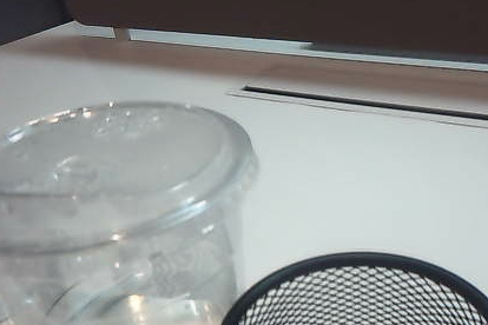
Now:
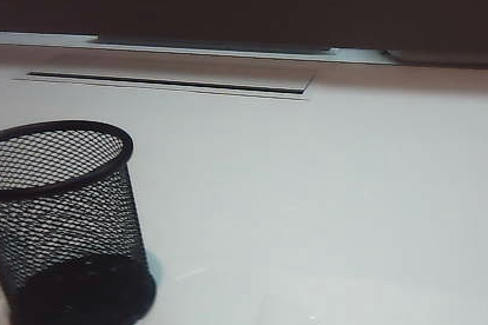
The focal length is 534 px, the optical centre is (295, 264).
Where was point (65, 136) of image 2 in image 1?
[389, 276]
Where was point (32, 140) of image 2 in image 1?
[340, 276]
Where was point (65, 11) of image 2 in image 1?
[288, 19]
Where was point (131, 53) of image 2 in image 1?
[355, 69]
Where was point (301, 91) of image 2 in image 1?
out of view
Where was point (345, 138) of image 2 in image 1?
out of view
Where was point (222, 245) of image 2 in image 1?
out of view
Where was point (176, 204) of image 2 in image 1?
hidden
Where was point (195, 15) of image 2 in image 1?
[439, 26]
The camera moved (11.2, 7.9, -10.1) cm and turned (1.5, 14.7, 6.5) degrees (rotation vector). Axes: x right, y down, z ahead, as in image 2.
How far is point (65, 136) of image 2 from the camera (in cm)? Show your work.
Match in image 1: (389, 276)
Lens distortion: small
Corrected for the turn = (389, 276) rotated by (-1.5, -14.7, -6.5) degrees = (253, 287)
Shift in x = 253 - 65 = 188 px
Pixels from centre = 253 - 295 = -42 px
Depth = (focal length * move right - pixels from centre * move ahead) / shift = (534 * 11.2 - (-42) * (-10.1)) / 188 = (5980.8 - 424.2) / 188 = 5556.6 / 188 = 29.6 cm
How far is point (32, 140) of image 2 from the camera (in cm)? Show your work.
Match in image 1: (340, 276)
Lens distortion: small
Corrected for the turn = (340, 276) rotated by (-1.5, -14.7, -6.5) degrees = (204, 293)
Shift in x = 204 - 32 = 172 px
Pixels from centre = 204 - 295 = -91 px
Depth = (focal length * move right - pixels from centre * move ahead) / shift = (534 * 11.2 - (-91) * (-10.1)) / 172 = (5980.8 - 919.1) / 172 = 5061.7 / 172 = 29.4 cm
